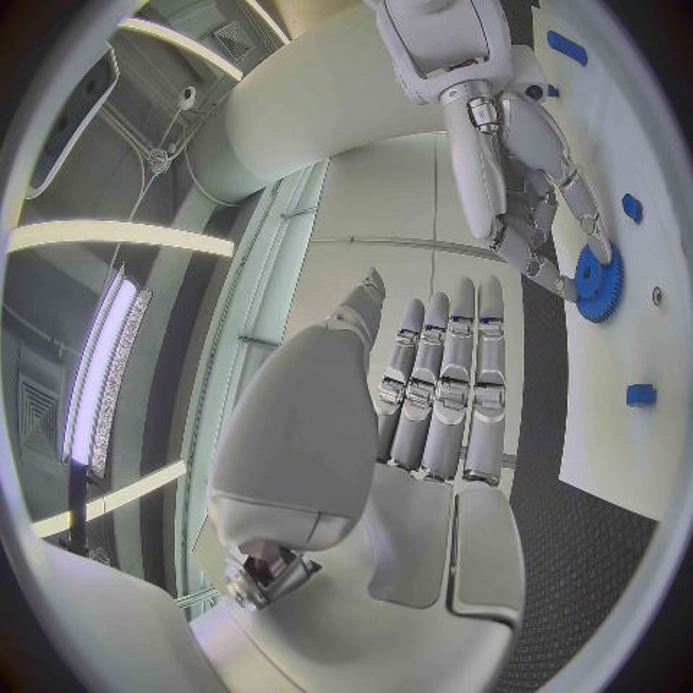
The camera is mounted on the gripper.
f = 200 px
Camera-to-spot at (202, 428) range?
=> 1.42 m
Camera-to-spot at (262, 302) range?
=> 1.81 m
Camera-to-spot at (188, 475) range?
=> 1.27 m
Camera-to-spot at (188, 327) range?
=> 1.46 m
